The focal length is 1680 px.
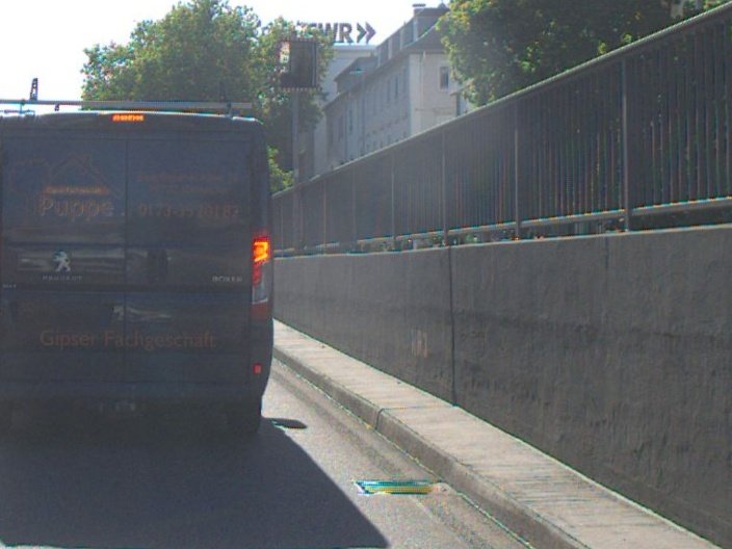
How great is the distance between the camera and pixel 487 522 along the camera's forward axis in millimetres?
8744

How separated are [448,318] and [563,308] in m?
3.08

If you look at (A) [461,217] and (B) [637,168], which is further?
(A) [461,217]

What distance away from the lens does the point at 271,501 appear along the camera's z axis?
927cm

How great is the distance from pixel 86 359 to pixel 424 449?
225 cm

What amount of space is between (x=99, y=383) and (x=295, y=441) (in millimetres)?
1522

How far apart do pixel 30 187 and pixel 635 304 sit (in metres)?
4.16

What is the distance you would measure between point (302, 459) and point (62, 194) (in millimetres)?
2257

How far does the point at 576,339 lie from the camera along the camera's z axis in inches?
381

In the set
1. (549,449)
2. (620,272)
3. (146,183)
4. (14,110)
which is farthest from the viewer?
(14,110)

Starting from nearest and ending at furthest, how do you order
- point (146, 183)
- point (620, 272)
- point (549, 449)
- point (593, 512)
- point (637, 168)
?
point (593, 512) < point (620, 272) < point (637, 168) < point (549, 449) < point (146, 183)

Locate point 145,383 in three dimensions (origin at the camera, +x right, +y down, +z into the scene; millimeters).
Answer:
(-1438, 682, 10923)

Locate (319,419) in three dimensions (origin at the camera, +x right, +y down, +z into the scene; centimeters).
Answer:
(-36, 106, 1298)

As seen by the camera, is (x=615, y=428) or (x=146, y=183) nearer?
(x=615, y=428)

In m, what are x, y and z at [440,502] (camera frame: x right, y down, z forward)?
(0.39, 1.18, 9.31)

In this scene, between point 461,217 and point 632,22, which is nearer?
point 461,217

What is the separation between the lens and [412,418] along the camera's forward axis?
11.7 m

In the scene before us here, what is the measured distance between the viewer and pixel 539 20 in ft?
137

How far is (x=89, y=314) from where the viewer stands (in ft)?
35.7

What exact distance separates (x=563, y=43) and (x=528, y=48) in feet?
4.45

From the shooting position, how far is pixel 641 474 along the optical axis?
28.2 ft

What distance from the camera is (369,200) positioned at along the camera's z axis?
727 inches

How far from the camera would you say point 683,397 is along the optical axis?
7.99 meters
